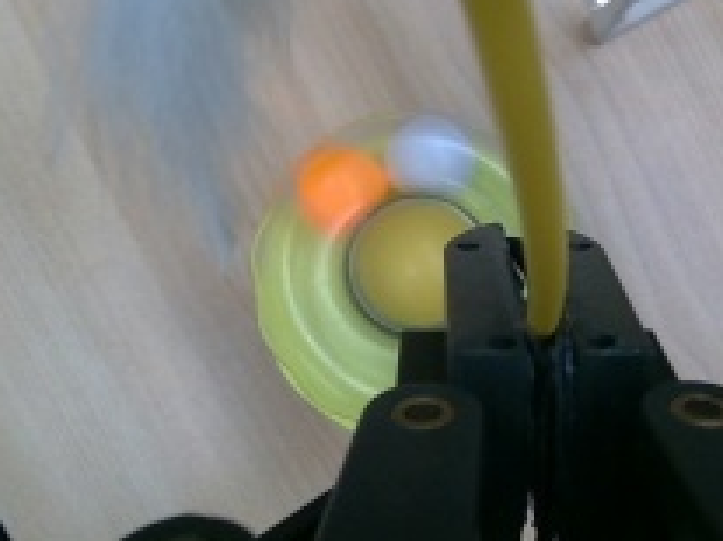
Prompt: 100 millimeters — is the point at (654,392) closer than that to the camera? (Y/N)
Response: Y

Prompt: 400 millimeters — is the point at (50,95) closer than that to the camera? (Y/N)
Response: Y

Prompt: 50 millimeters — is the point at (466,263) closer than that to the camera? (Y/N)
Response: N

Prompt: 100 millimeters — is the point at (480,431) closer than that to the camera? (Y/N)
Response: Y

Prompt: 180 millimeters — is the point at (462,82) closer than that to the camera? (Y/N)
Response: N

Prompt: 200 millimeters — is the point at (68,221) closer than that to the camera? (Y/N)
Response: N

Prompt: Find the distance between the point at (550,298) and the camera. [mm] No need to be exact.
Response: 87 millimeters

